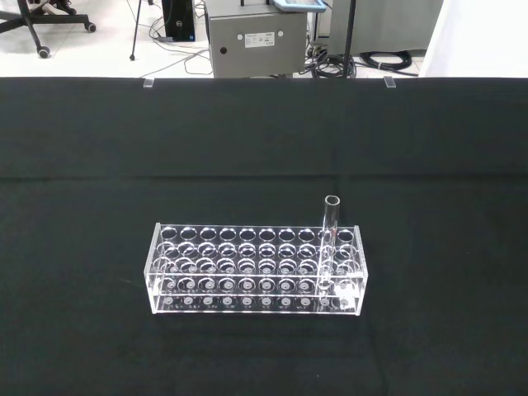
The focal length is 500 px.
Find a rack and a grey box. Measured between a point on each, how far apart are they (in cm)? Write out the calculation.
Rack: at (255, 271), depth ≈ 60.0 cm
Grey box: at (255, 38), depth ≈ 210.5 cm
Difference in the image plane ≈ 75.6 cm
Depth difference = 210.5 − 60.0 = 150.5 cm
Total distance = √(difference in the image plane² + depth difference²) = √(75.6² + 150.5²) = 168.4 cm
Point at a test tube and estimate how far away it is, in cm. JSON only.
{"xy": [330, 227], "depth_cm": 56.1}
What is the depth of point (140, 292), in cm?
62.6
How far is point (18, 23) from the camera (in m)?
2.659
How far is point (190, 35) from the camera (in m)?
2.749
